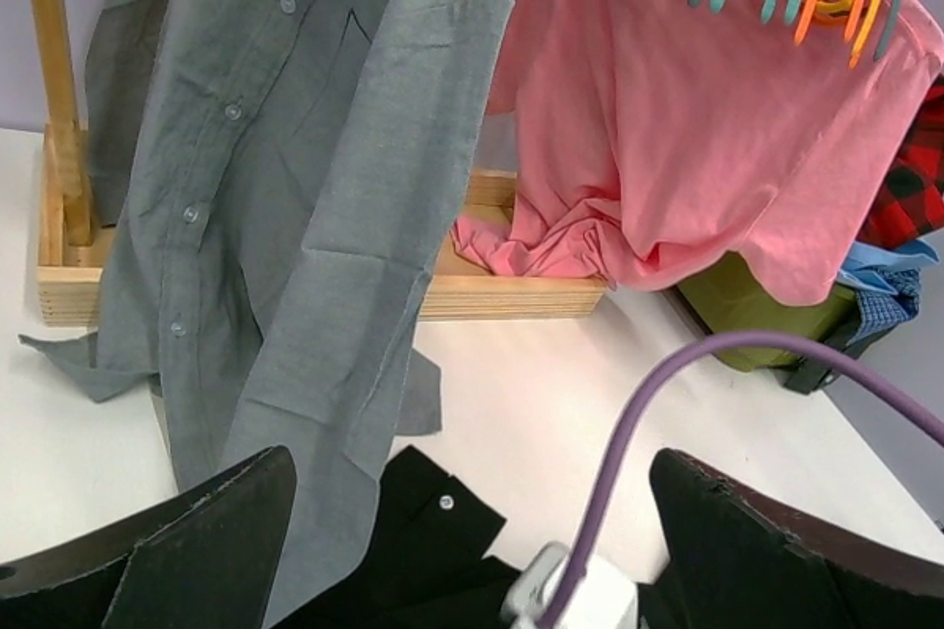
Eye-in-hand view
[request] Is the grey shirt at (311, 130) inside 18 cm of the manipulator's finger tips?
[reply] No.
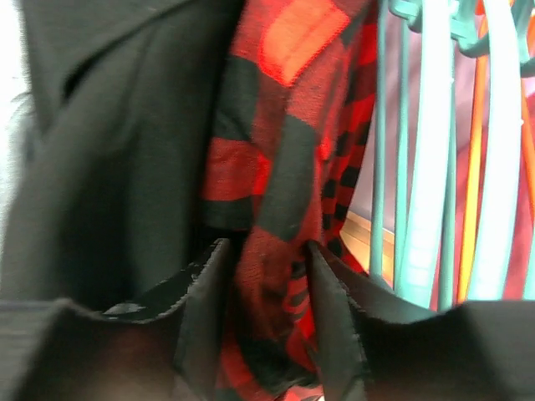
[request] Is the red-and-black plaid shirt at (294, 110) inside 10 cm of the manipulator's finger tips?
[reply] Yes.
